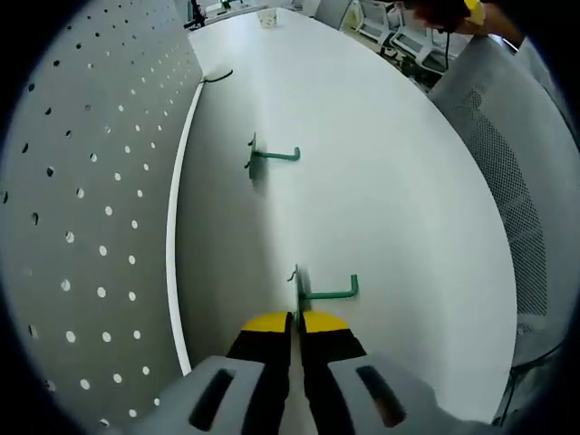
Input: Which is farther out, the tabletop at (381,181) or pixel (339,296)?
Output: The tabletop at (381,181)
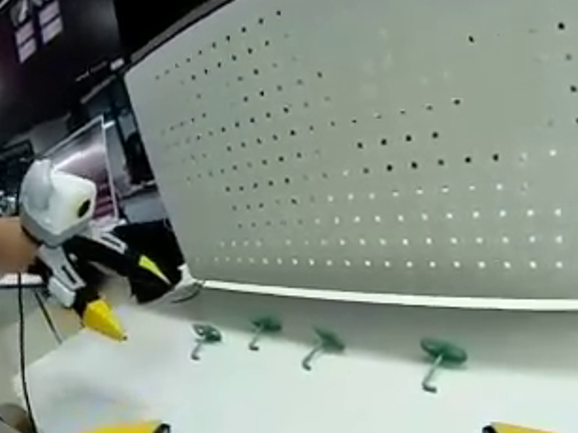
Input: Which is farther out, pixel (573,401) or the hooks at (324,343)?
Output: The hooks at (324,343)
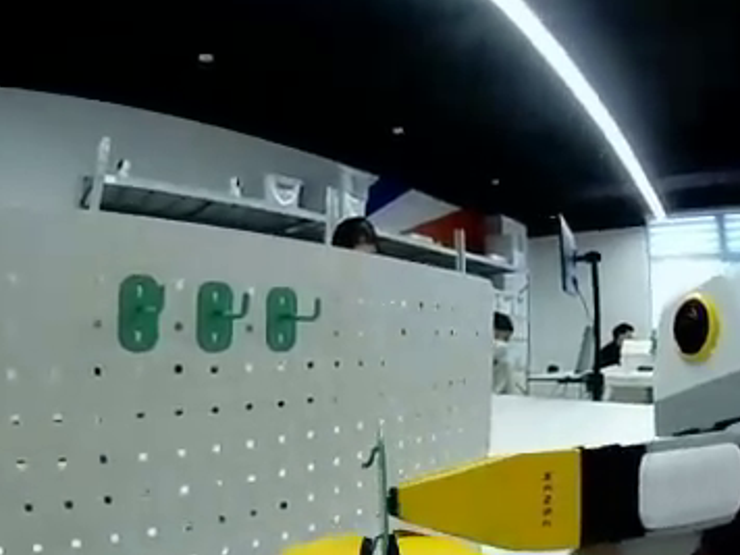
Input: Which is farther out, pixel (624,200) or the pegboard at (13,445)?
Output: Pixel (624,200)
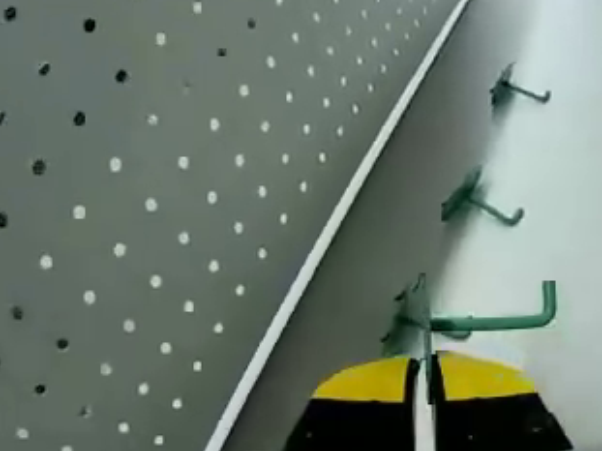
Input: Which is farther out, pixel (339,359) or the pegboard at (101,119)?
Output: Pixel (339,359)
